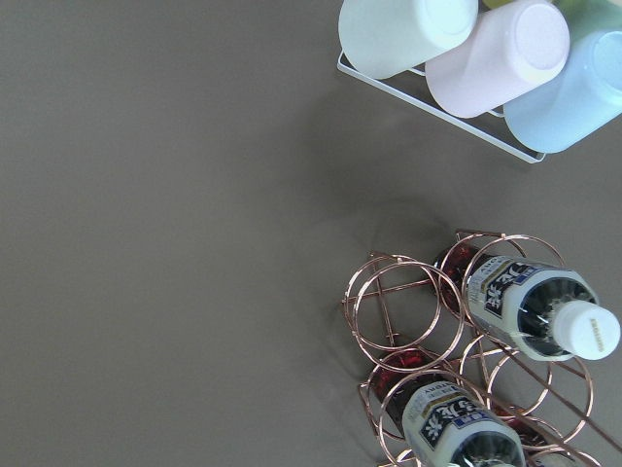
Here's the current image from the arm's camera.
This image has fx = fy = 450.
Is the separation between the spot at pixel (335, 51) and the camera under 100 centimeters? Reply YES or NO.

YES.

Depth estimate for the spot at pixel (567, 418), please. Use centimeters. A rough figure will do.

Roughly 47 centimeters from the viewpoint.

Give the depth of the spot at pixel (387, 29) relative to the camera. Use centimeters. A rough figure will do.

31 centimeters.

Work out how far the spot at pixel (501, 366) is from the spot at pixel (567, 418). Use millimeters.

It's about 90 millimeters.

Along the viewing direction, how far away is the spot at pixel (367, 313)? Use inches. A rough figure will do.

18 inches.

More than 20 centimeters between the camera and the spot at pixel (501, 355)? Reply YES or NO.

YES.

